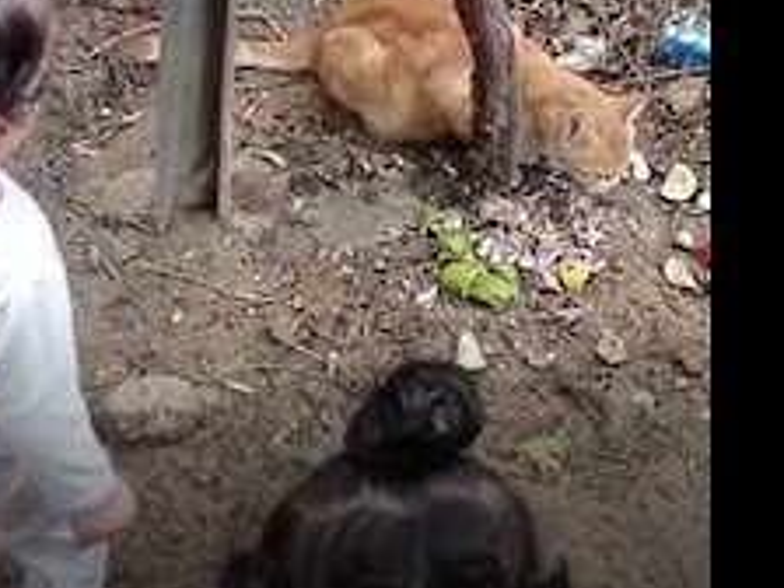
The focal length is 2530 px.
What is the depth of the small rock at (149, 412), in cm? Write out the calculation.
Endpoints: (100, 408), (210, 408)
Real span ≈ 6.4 cm
Span in the image = 210 − 100 = 110 px
Depth = focal length × real span / span in the image = 2530 × 6.4 / 110 = 147.2 cm
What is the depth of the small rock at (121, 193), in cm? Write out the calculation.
Endpoints: (94, 201), (155, 201)
Real span ≈ 4.0 cm
Span in the image = 155 − 94 = 61 px
Depth = focal length × real span / span in the image = 2530 × 4.0 / 61 = 165.9 cm
